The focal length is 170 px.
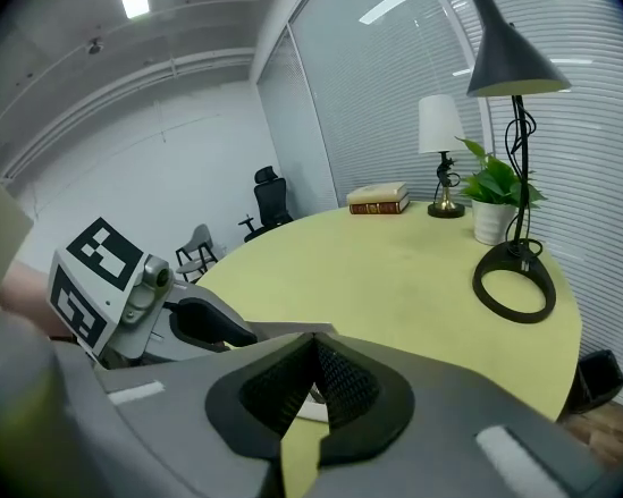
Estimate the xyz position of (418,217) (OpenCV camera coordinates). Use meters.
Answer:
(0.365, -0.108, 0.523)

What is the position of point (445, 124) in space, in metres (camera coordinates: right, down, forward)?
(0.380, -0.355, 0.341)

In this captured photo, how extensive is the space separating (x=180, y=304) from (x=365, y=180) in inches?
46.01

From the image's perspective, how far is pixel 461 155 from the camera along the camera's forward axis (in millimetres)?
512

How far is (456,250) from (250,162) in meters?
2.47

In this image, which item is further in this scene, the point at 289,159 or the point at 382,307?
the point at 289,159

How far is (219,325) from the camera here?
0.557ft

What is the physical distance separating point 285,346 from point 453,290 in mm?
269

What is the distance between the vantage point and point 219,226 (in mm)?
2198

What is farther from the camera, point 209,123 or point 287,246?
point 209,123

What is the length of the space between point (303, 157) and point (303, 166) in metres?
0.10

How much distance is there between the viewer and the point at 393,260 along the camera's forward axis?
0.34 metres

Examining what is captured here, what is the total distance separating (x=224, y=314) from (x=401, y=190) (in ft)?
2.19

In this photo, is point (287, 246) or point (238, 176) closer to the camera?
point (287, 246)

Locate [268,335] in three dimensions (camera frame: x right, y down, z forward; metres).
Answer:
(-0.051, 0.101, 0.186)

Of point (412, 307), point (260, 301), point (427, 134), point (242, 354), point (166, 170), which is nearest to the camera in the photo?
point (242, 354)

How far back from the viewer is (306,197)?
1926 mm

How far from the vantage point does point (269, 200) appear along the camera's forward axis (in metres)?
2.16

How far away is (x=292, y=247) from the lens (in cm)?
56.3

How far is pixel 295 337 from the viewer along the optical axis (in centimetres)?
10.6

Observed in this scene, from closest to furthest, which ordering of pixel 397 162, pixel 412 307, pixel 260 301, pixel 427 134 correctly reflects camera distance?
1. pixel 412 307
2. pixel 260 301
3. pixel 427 134
4. pixel 397 162

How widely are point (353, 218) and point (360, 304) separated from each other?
481mm

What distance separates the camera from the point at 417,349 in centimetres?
16.6
